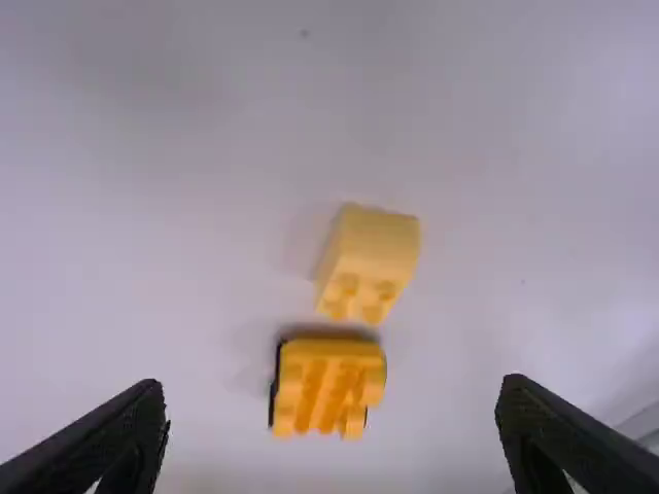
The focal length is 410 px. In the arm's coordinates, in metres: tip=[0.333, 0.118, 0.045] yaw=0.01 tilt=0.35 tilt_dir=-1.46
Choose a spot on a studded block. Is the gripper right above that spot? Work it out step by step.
Studded block: at (375, 247)
Where the gripper would land: (325, 190)
Error right in the image ≈ 0.018 m
Error up in the image ≈ -0.018 m
Image right, in the arm's axes = (cos(yaw), sin(yaw)) = (cos(0.01), sin(0.01)) = (1.000, 0.010)
Image up, in the arm's axes = (-sin(yaw), cos(yaw)) = (-0.010, 1.000)
Move = error right × image right + error up × image up = 0.018 × (1.000, 0.010) + (-0.018) × (-0.010, 1.000) = (0.018, -0.018) m
New position = tip + move = (0.333, 0.118) + (0.018, -0.018) = (0.351, 0.100) m
Length of the move = √(0.018² + (-0.018)²) = 0.025 m
Lined up (within 0.02 m)? 0.025 ≥ 0.02, so no
